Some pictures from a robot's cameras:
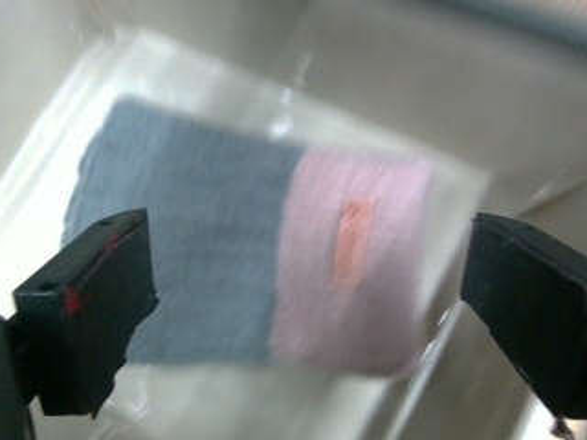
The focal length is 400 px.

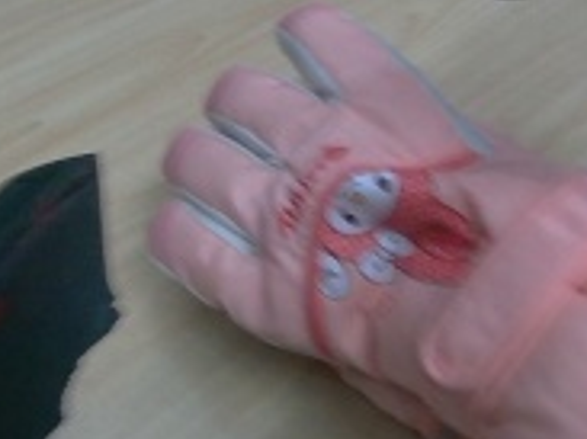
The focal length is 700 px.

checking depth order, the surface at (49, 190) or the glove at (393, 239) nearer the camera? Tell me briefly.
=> the surface at (49, 190)
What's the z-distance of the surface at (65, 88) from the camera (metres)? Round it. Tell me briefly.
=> The camera is 0.35 meters from the surface at (65, 88).
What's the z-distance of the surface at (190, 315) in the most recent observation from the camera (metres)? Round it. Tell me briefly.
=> Estimated at 0.27 meters.
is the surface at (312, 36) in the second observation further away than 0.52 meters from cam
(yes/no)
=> No
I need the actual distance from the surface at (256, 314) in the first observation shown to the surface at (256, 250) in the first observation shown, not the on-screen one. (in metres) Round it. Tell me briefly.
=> Around 0.03 meters.
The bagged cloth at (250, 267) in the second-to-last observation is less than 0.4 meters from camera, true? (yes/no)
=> Yes
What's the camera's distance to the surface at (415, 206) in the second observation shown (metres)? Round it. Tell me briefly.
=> 0.20 meters, roughly.
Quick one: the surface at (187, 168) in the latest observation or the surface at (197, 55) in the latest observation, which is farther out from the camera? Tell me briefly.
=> It would be the surface at (197, 55) in the latest observation.
